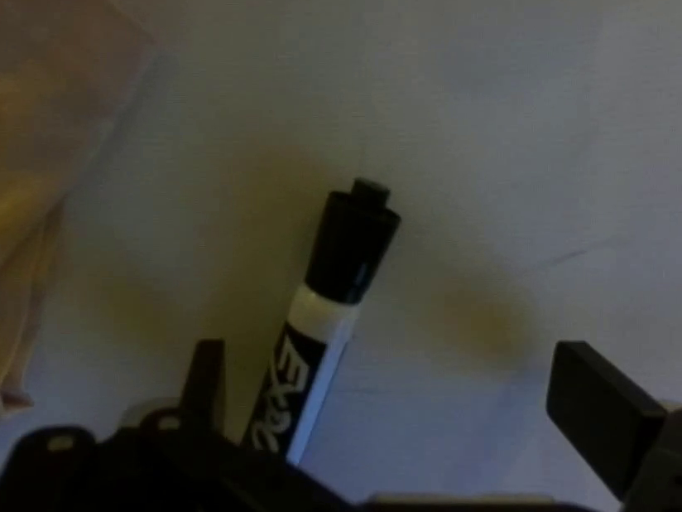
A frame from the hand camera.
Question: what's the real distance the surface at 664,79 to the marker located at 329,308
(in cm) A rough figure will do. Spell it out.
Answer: Ten centimetres.

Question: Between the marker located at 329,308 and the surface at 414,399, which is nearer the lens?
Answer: The marker located at 329,308.

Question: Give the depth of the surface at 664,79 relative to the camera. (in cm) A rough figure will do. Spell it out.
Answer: Sixteen centimetres.

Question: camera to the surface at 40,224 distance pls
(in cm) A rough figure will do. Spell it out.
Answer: Fifteen centimetres.

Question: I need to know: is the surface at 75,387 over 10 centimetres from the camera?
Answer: Yes.

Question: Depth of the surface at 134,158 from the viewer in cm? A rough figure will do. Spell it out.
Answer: Fifteen centimetres.

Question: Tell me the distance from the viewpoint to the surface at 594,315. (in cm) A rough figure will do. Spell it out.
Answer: Eighteen centimetres.

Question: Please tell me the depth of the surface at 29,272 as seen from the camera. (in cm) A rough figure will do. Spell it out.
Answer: Sixteen centimetres.

